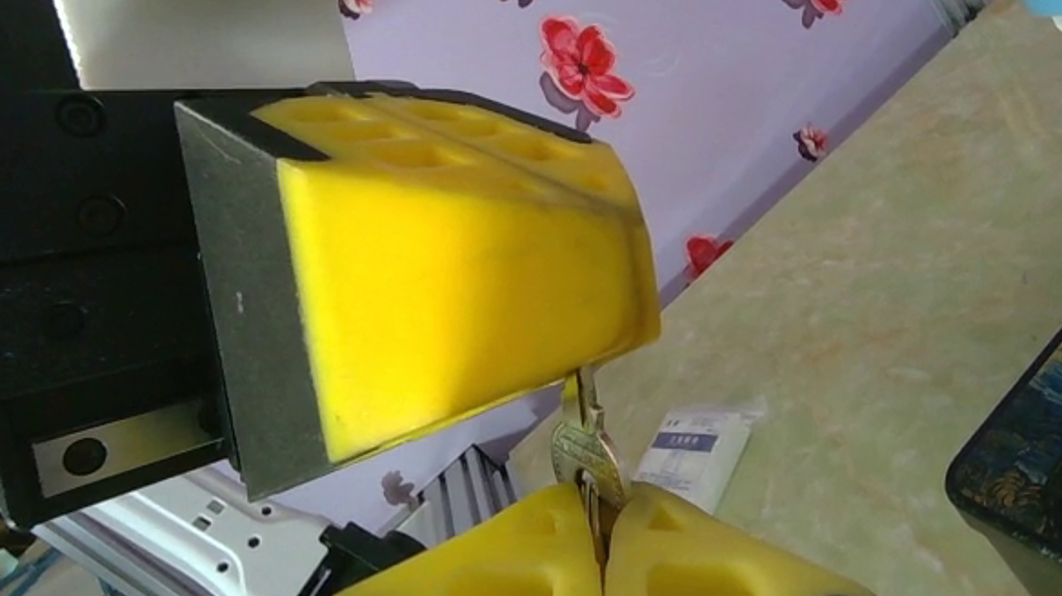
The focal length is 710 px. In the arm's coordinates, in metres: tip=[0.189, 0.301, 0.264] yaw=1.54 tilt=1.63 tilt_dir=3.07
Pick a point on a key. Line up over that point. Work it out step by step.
Key: pixel (586, 456)
Where the gripper would land: (600, 523)
Offset right in the image ≈ 0.006 m
Offset up in the image ≈ -0.002 m
Image right, in the arm's axes = (cos(yaw), sin(yaw)) = (cos(1.54), sin(1.54)) = (0.031, 1.000)
Image up, in the arm's axes = (-sin(yaw), cos(yaw)) = (-1.000, 0.031)
Move = offset right · image right + offset up · image up = 0.006 · (0.031, 1.000) + (-0.002) · (-1.000, 0.031) = (0.002, 0.006) m
Target = tip + move = (0.189, 0.301) + (0.002, 0.006) = (0.191, 0.307) m
Distance to move = √(0.002² + 0.006²) = 0.006 m
Lined up to begin with (within 0.02 m)? 0.006 < 0.02, so yes
